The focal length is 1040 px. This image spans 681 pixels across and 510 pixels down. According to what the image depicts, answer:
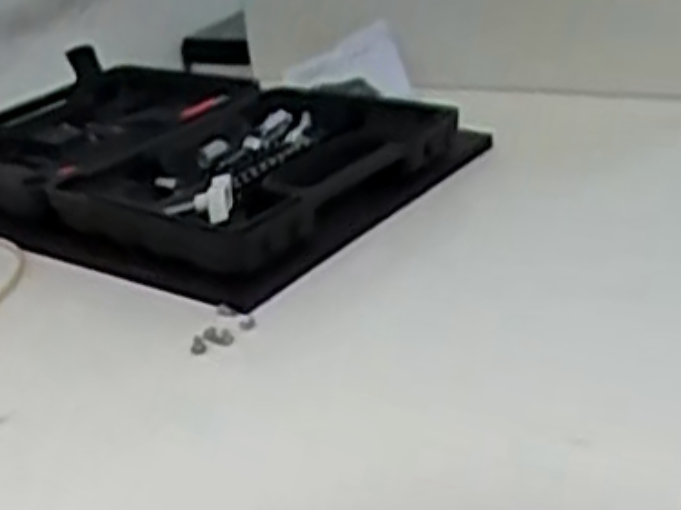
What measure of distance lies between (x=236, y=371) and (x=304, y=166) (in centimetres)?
15.7

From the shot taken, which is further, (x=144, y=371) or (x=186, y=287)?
(x=186, y=287)

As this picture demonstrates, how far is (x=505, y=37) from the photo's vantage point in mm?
671

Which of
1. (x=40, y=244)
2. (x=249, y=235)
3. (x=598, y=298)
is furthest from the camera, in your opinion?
(x=598, y=298)

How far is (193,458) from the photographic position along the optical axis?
48.5 cm

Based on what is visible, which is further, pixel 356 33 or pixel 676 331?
pixel 676 331

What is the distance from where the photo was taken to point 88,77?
827 millimetres

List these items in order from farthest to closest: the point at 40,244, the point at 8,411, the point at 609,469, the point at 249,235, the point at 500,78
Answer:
the point at 609,469, the point at 500,78, the point at 40,244, the point at 249,235, the point at 8,411

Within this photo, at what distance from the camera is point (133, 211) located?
22.15 inches

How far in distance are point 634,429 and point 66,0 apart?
0.707 m

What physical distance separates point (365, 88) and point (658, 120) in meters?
0.232

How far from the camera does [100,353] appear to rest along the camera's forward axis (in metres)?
0.495

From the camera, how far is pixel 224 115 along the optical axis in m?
0.726

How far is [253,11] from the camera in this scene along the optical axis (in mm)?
887

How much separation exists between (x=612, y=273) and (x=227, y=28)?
1.384ft

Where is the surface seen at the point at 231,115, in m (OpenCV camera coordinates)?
(-0.076, -0.098, 0.723)

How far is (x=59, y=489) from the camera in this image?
18.21 inches

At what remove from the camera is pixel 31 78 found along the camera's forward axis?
0.826 m

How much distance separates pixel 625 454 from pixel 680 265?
0.300 metres

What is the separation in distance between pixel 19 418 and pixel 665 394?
75.3cm

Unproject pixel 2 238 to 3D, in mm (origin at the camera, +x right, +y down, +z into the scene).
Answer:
(-209, -10, 639)

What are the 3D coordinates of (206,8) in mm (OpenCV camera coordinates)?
(-125, -230, 963)

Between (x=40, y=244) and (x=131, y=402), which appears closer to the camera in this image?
(x=131, y=402)
